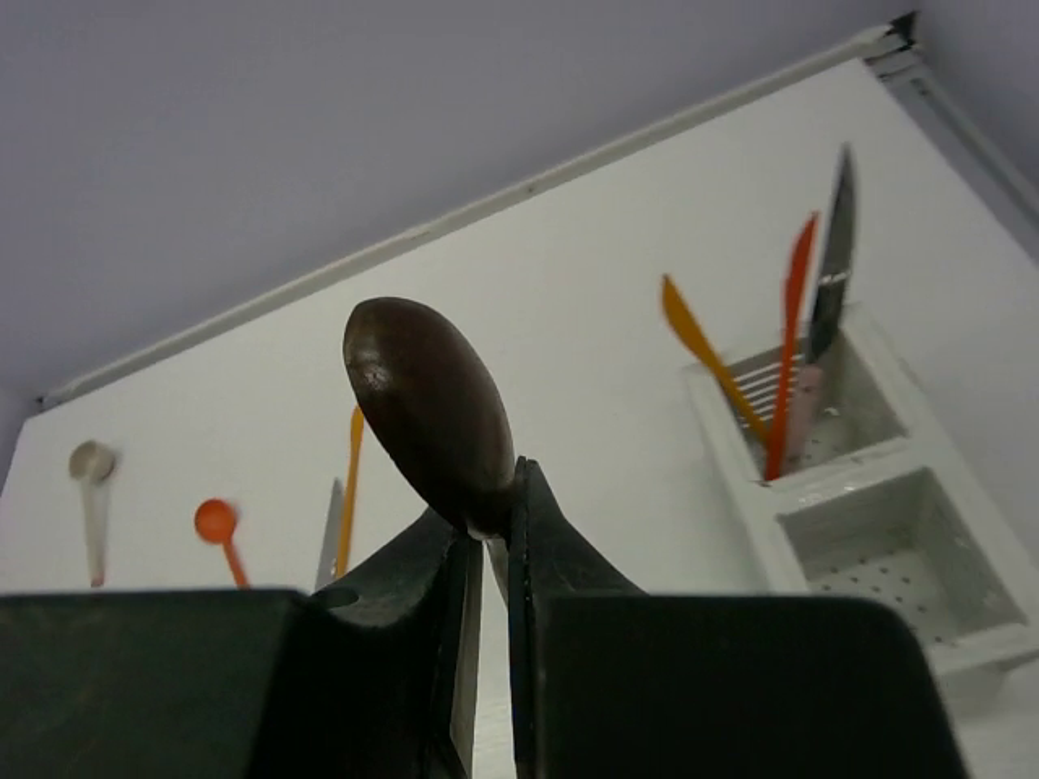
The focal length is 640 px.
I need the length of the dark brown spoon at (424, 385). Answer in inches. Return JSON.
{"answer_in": 1.7}
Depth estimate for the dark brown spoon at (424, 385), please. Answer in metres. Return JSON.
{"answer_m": 0.100}
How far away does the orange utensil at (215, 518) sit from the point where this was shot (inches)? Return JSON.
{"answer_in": 24.4}
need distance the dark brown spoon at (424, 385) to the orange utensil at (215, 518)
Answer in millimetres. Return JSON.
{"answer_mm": 603}
